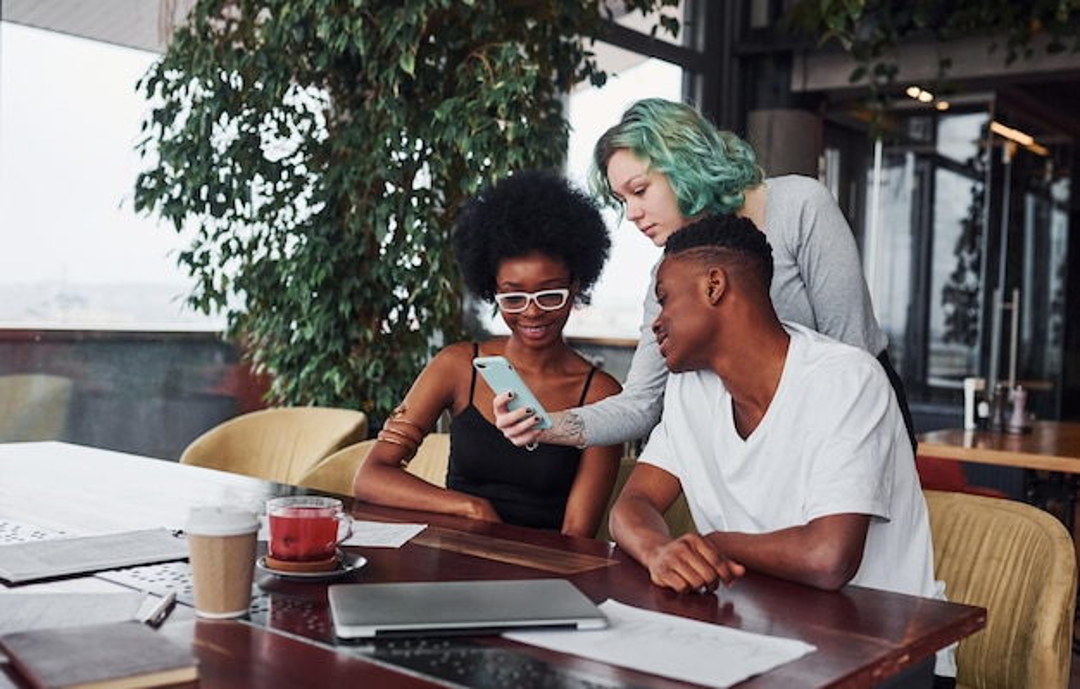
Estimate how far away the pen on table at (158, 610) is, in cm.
133.7
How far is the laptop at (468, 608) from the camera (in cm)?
130.9
